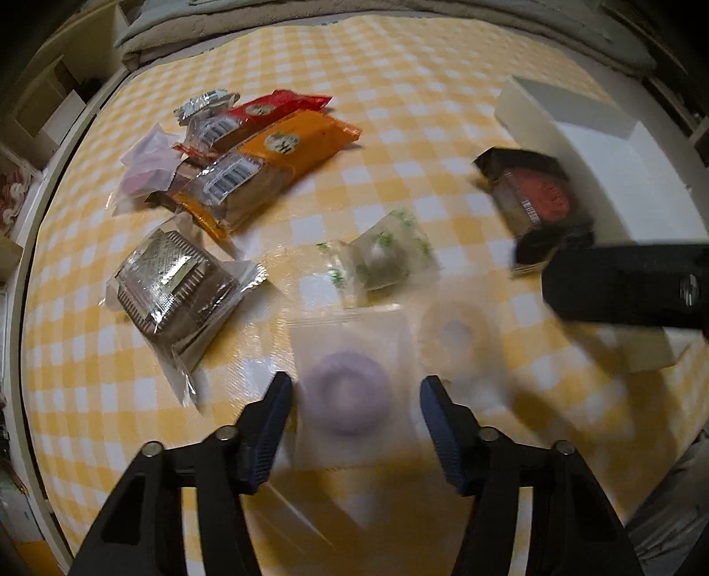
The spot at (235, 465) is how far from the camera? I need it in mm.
58 mm

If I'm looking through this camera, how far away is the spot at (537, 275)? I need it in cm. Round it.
16 cm

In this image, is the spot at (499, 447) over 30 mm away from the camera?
Yes

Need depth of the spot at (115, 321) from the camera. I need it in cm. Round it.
15 cm

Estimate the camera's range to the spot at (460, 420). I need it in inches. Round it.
3 in

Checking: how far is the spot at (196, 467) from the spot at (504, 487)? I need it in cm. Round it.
7 cm

